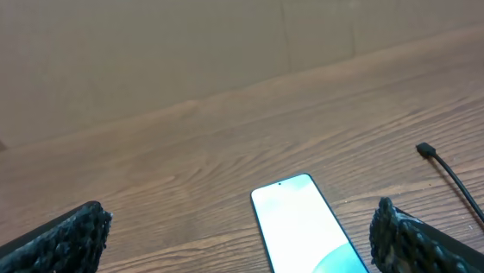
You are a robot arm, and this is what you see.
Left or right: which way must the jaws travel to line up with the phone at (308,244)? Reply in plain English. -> Going by the photo, right.
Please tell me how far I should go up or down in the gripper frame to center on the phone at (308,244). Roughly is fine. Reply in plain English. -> Shift 0.15m down.
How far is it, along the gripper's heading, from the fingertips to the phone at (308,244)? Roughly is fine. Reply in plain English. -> Looks like 0.11m.
